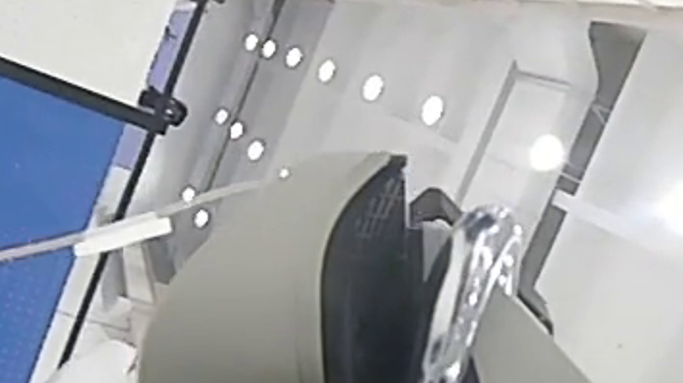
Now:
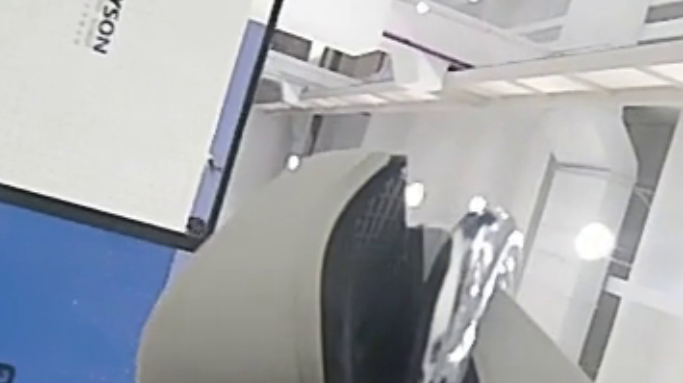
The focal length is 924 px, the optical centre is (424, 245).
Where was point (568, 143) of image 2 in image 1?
[532, 52]
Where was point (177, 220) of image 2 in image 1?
[131, 92]
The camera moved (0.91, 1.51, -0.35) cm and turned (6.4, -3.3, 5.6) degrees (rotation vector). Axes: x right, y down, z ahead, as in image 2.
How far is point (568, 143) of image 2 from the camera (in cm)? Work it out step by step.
Match in image 1: (532, 52)
Lens distortion: small
Without the rotation = (532, 52) rotated by (-6.4, 3.3, -5.6) degrees = (570, 144)
Shift in x = 570 - 568 = 2 px, too small to triangulate
Depth ≈ 677.7 cm
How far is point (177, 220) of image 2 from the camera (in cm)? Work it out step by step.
Match in image 1: (131, 92)
Lens distortion: small
Without the rotation = (131, 92) rotated by (-6.4, 3.3, -5.6) degrees = (183, 224)
Shift in x = 183 - 177 = 6 px, too small to triangulate
Depth ≈ 310.1 cm
